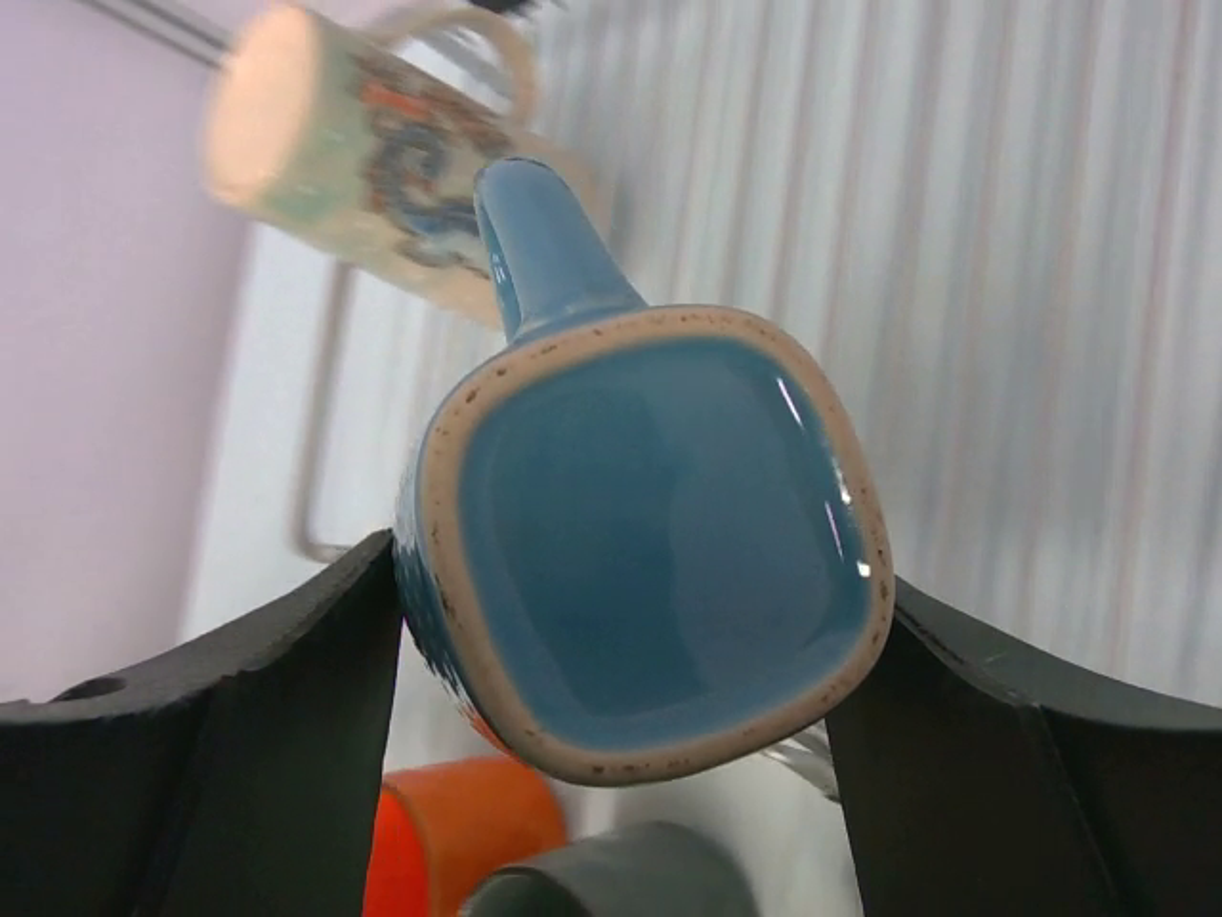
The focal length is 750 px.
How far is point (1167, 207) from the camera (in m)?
0.237
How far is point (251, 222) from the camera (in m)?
0.736
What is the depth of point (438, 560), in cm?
7.8
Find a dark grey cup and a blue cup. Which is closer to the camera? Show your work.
Dark grey cup: at (655, 868), depth ≈ 27.8 cm
Blue cup: at (642, 554), depth ≈ 8.1 cm
Comparison: 8.1 < 27.8
Closer: blue cup
